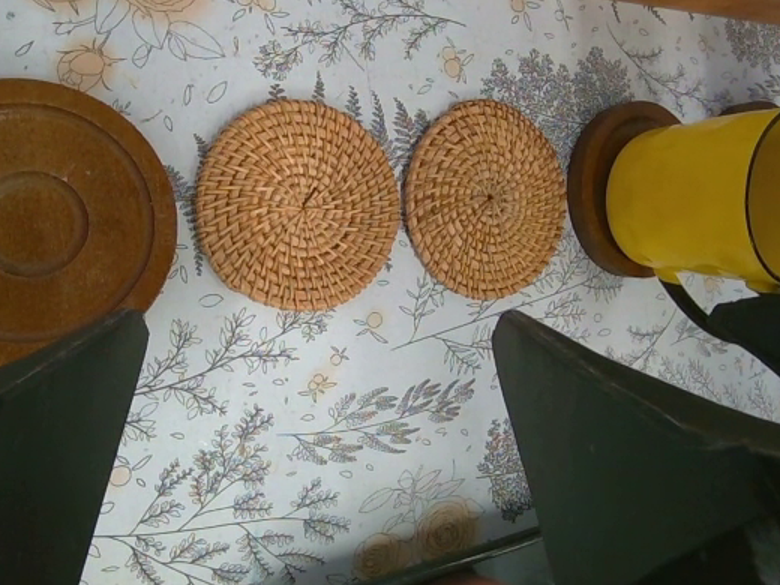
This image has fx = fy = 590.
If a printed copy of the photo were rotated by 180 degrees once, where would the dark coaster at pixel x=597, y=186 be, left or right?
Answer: Left
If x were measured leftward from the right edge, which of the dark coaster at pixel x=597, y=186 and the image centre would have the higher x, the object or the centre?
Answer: The centre
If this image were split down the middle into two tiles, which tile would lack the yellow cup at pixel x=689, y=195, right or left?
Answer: Left
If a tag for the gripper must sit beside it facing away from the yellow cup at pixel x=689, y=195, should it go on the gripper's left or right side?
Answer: Left
